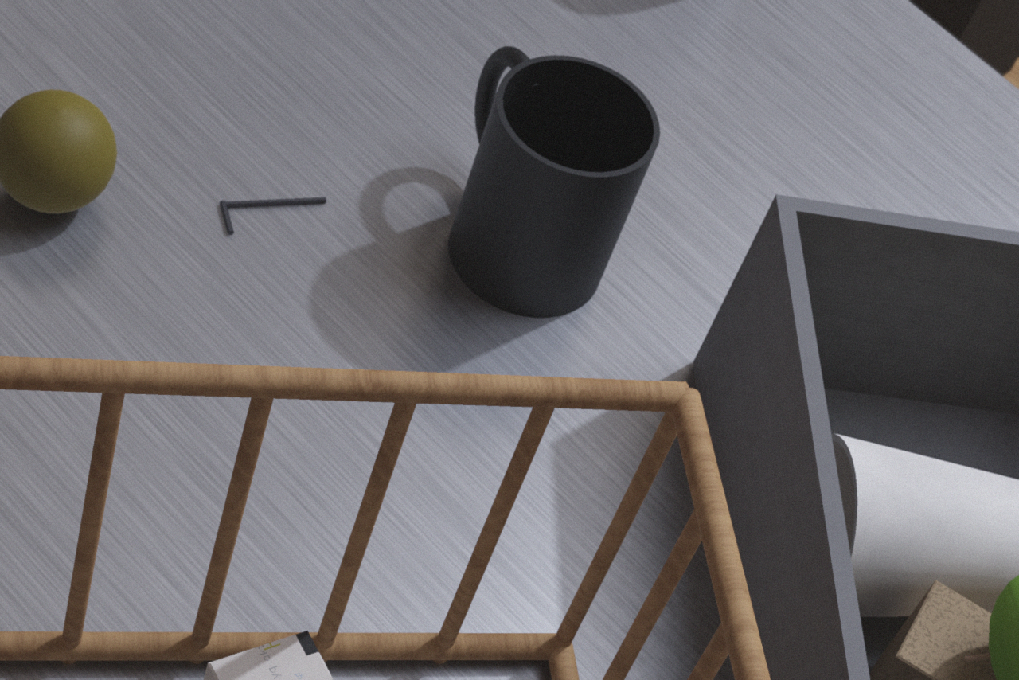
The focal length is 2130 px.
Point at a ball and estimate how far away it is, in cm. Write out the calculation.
Position in the image: (56, 151)
Edge pixels: (58, 90), (58, 212)
Apparent size = 212 - 90 = 122 px
True size ≈ 5.5 cm
Depth = focal length × true size / apparent size = 2130 × 5.5 / 122 = 96.0 cm
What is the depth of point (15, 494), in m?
0.89
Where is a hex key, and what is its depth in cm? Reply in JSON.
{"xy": [263, 203], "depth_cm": 102.7}
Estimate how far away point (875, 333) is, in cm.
100.8
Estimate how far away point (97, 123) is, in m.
0.97
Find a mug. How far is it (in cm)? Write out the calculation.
Position in the image: (537, 205)
Edge pixels: (530, 317), (578, 57)
Apparent size = √((578 - 530)² + (317 - 57)²) = 264 px
True size ≈ 12.6 cm
Depth = focal length × true size / apparent size = 2130 × 12.6 / 264 = 101.7 cm
